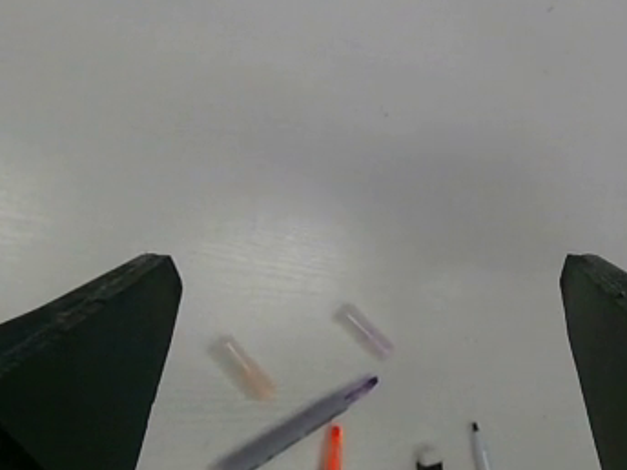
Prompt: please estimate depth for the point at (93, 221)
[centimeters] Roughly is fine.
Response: Roughly 38 cm.

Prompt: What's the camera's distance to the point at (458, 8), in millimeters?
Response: Roughly 471 mm.

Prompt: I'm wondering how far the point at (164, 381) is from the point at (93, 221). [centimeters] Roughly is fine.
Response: Roughly 9 cm.

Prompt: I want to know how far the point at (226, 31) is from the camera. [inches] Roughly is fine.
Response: Roughly 16 in.

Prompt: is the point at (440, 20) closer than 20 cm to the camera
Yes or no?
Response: No.

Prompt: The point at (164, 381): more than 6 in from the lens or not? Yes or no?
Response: Yes.

